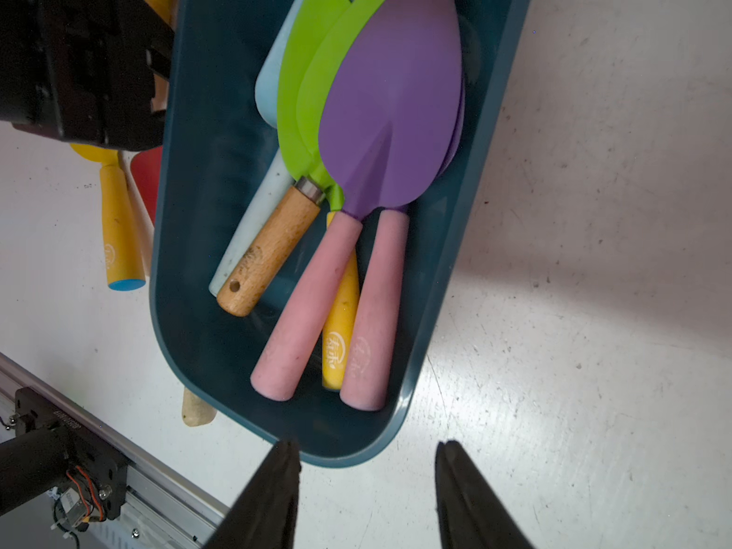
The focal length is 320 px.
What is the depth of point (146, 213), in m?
0.282
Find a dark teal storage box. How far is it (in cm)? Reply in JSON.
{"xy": [218, 141], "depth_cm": 19.5}
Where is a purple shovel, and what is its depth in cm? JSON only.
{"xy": [393, 104], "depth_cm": 15.8}
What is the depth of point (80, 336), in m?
0.338
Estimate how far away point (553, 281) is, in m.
0.168
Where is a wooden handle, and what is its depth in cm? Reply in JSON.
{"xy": [296, 213], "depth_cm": 18.6}
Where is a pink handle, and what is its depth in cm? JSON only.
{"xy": [277, 373], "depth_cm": 16.9}
